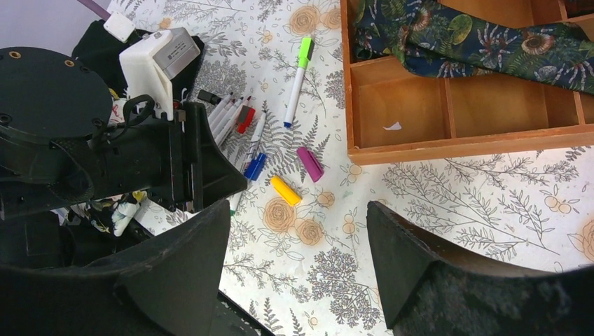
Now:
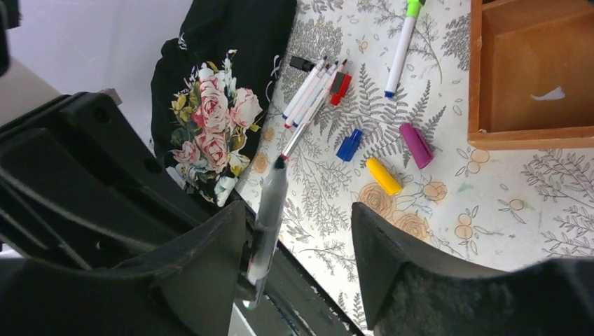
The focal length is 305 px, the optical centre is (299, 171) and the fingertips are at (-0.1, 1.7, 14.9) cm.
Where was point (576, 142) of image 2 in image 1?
[410, 154]
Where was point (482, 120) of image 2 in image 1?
[356, 141]
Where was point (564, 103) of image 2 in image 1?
[401, 132]
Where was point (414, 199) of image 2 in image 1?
[311, 207]
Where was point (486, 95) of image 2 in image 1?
[356, 124]
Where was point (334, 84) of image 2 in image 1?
[240, 115]
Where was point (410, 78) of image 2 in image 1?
[303, 112]
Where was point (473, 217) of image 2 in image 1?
[354, 216]
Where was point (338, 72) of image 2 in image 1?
[244, 106]
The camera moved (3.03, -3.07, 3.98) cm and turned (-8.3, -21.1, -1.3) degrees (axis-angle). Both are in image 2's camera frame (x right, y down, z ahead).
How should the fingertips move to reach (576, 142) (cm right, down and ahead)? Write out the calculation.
Match in image 1: (410, 154)
Lens distortion: small
Without the rotation = (410, 154) rotated by (8.3, 21.1, 1.3) degrees = (571, 103)
Parallax in y = 103 - 142 = -39 px
Pixels from centre = 103 - 171 = -68 px
Depth = (focal length * move down - pixels from centre * move ahead) / parallax = (305 * (-3.07) - (-68) * 3.98) / (-39) = (-936.35 - (-270.64)) / (-39) = -665.71 / (-39) = 17.1 cm
Right of the camera ~ 15.8 cm
Down from the camera ~ -1.7 cm
From the fingertips = (right, down, depth) - fingertips = (15.8, -1.7, 17.1) - (-0.1, 1.7, 14.9) = (15.9, -3.4, 2.2) cm
Between the fingers? no
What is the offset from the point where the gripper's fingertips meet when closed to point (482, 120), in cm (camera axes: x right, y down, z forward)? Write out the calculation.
Match in image 1: (356, 141)
Lens distortion: small
Without the rotation = (356, 141) rotated by (8.3, 21.1, 1.3) degrees = (493, 89)
Parallax in y = 89 - 120 = -31 px
Pixels from centre = 89 - 171 = -82 px
Depth = (focal length * move down - pixels from centre * move ahead) / parallax = (305 * (-3.07) - (-82) * 3.98) / (-31) = (-936.35 - (-326.36)) / (-31) = -609.99 / (-31) = 19.7 cm
Right of the camera ~ 12.0 cm
Down from the camera ~ -3.4 cm
From the fingertips = (right, down, depth) - fingertips = (12.0, -3.4, 19.7) - (-0.1, 1.7, 14.9) = (12.1, -5.1, 4.8) cm
Between the fingers? no
